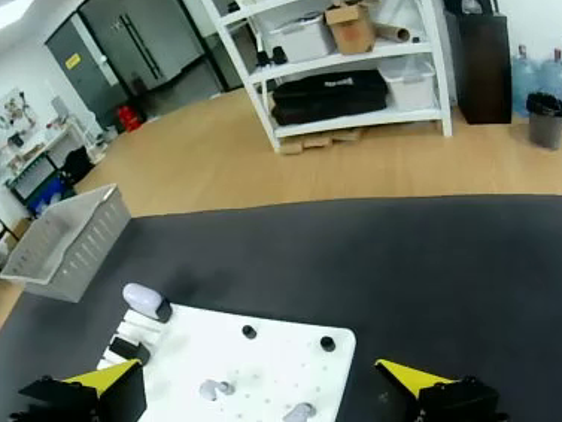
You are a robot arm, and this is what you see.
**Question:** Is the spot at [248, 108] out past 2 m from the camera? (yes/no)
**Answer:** Yes.

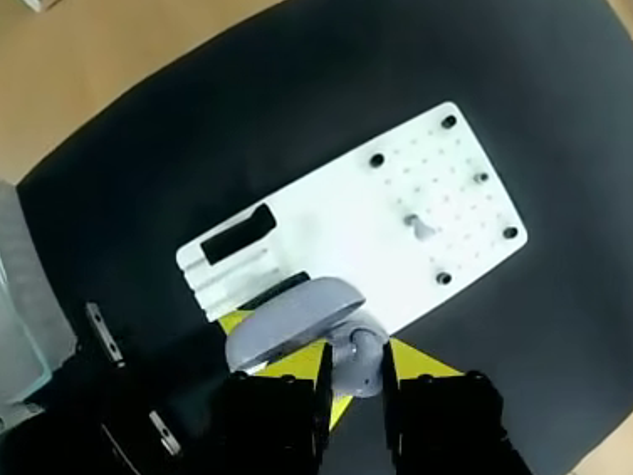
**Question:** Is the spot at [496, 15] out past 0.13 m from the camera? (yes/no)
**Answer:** Yes.

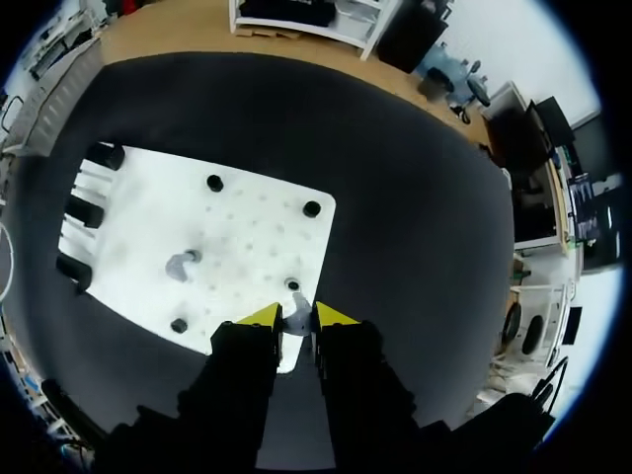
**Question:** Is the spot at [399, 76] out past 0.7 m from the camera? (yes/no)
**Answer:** Yes.

